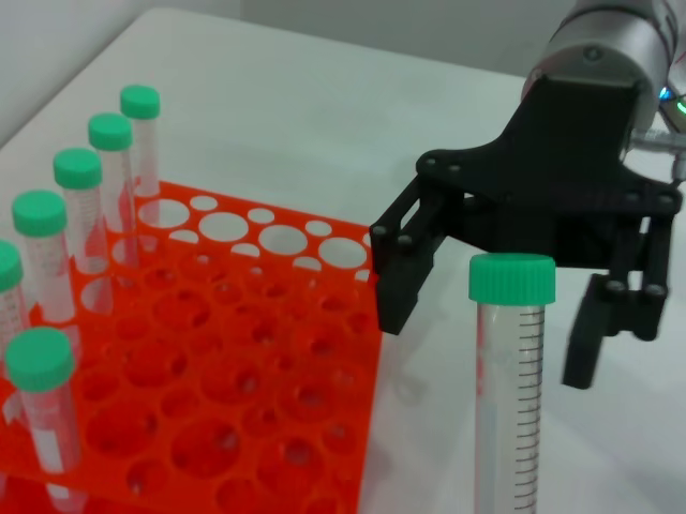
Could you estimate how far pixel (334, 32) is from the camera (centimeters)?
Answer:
around 103.0 cm
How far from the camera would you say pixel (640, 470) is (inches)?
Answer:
around 14.6 in
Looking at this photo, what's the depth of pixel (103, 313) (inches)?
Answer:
around 13.6 in
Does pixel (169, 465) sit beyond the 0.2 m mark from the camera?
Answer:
yes
